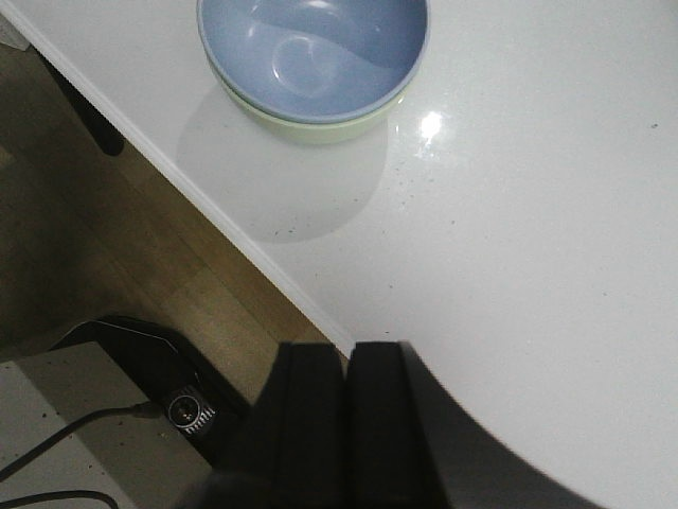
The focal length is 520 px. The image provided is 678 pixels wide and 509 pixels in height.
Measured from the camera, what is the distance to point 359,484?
7.7cm

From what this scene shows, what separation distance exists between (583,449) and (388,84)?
0.247m

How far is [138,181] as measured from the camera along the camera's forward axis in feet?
3.917

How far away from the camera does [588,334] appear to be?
326 millimetres

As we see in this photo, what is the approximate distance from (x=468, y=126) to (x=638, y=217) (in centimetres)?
12.8

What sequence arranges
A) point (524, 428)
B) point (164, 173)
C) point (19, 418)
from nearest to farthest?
point (524, 428) < point (164, 173) < point (19, 418)

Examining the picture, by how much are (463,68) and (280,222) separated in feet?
0.587

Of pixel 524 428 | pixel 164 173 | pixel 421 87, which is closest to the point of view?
pixel 524 428

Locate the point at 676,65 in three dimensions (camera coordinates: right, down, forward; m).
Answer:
(0.257, -0.133, 0.396)

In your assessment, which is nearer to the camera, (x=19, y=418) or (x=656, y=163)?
(x=656, y=163)

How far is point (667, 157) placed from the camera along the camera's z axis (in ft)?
1.211

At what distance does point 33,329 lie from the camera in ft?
3.552

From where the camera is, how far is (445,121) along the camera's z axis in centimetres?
37.0

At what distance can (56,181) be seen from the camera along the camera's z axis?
1193 mm

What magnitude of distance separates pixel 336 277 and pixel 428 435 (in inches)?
9.81

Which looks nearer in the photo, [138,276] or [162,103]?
[162,103]

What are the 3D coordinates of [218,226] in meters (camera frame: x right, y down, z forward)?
(-0.077, -0.010, 0.342)

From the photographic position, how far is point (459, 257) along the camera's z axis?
1.110 ft

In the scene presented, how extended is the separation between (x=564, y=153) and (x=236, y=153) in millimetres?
227

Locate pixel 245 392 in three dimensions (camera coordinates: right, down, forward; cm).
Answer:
(-18.2, 30.3, 105.3)

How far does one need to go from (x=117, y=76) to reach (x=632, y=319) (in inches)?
14.96

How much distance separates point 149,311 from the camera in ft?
3.613

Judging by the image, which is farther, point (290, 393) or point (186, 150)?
point (186, 150)
